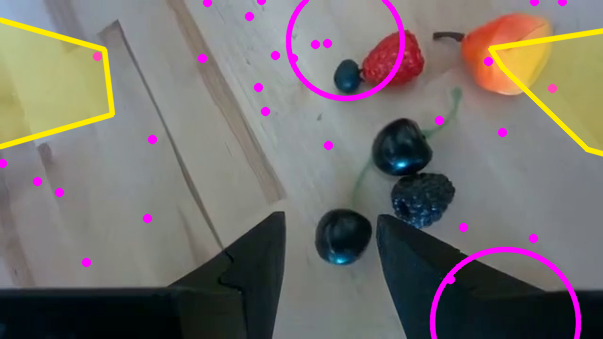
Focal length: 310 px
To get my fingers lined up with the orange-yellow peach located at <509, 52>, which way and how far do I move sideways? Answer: Right by 7.0 centimeters.
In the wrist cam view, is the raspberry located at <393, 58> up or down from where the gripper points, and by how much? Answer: Up by 5.7 centimeters.
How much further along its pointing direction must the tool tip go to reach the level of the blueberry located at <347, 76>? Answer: Approximately 5.6 centimeters.
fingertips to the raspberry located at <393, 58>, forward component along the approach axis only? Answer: Approximately 4.9 centimeters.
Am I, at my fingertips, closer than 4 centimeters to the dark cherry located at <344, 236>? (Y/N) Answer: Y.
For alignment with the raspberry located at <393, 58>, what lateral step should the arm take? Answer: Right by 3.0 centimeters.
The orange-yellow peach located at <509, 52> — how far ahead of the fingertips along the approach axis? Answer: Approximately 3.1 centimeters.
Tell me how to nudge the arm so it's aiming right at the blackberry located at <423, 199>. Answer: Right by 3.9 centimeters, up by 0.2 centimeters.
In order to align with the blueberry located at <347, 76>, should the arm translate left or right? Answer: Right.
